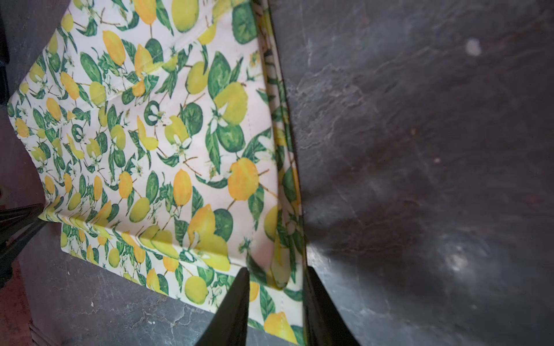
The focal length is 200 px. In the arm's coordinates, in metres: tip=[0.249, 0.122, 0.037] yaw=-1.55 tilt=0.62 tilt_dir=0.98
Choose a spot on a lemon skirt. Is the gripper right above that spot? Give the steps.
Lemon skirt: pixel (147, 108)
Where the gripper would land: (270, 279)
Offset right in the picture ≈ -0.113 m
Offset up in the picture ≈ 0.085 m
Picture right, in the arm's axes = (cos(yaw), sin(yaw)) = (cos(-1.55), sin(-1.55)) = (0.021, -1.000)
Picture up, in the arm's axes = (-sin(yaw), cos(yaw)) = (1.000, 0.021)
Move = offset right · picture right + offset up · picture up = -0.113 · (0.021, -1.000) + 0.085 · (1.000, 0.021) = (0.083, 0.115) m
Goal = tip + move = (0.249, 0.122) + (0.083, 0.115) = (0.332, 0.237) m
Length of the move = √(0.083² + 0.115²) = 0.142 m
Lined up (within 0.02 m)? 0.142 ≥ 0.02, so no
